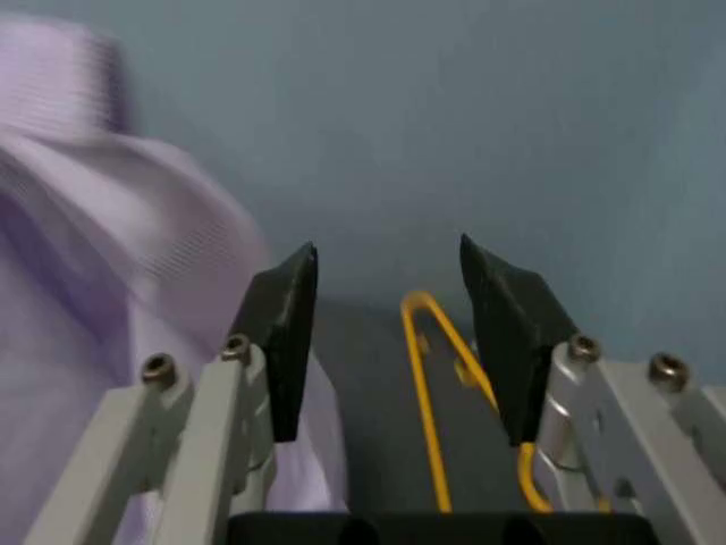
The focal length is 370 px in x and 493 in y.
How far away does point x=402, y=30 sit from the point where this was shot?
36.7 cm
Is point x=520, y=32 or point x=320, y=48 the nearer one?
Point x=520, y=32
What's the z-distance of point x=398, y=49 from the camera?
37.6 cm
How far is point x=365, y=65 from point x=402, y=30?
4.7 cm
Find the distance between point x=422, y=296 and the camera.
52.2 cm
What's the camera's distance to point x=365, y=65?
39.2 cm
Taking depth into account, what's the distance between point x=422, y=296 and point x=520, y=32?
27.2 cm
